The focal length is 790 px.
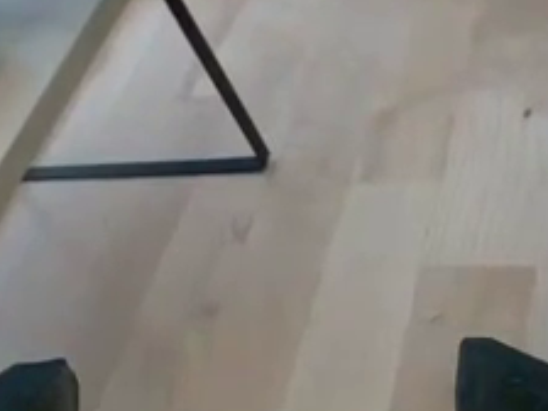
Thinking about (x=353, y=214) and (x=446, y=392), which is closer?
(x=446, y=392)

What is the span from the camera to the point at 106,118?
0.537 m

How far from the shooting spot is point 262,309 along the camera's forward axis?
1.239 feet

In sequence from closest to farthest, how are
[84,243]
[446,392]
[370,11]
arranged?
[446,392] < [84,243] < [370,11]

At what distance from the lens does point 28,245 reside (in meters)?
0.476

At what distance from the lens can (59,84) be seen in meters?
0.300

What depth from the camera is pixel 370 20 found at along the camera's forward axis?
49.7 centimetres

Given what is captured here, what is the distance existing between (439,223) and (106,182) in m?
0.214

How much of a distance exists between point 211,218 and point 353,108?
100 mm

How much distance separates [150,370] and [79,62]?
0.153 meters

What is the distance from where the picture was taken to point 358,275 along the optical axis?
0.372m

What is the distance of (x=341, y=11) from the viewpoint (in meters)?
0.518

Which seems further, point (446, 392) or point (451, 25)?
point (451, 25)

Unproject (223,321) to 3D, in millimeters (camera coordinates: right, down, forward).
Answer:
(-25, 56, 382)

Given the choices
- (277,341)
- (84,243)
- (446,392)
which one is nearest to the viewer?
(446,392)

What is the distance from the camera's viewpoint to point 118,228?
1.493 ft

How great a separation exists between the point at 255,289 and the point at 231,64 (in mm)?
190

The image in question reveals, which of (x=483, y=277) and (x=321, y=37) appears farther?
(x=321, y=37)

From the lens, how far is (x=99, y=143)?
0.521 m

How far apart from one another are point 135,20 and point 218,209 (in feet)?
0.791

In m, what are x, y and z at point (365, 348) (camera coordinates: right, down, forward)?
(0.038, 0.061, 0.344)

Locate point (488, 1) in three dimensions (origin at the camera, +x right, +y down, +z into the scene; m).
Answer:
(0.120, -0.116, 0.469)

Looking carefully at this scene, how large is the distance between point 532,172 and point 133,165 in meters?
0.232
